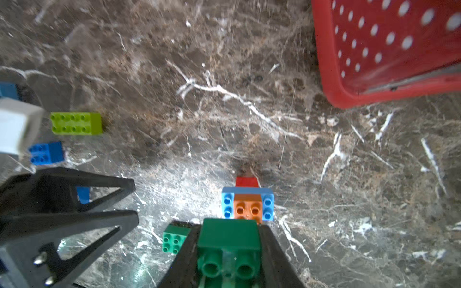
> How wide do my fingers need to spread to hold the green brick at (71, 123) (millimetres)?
about 31 mm
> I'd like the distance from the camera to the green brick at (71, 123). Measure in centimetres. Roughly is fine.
about 24 cm
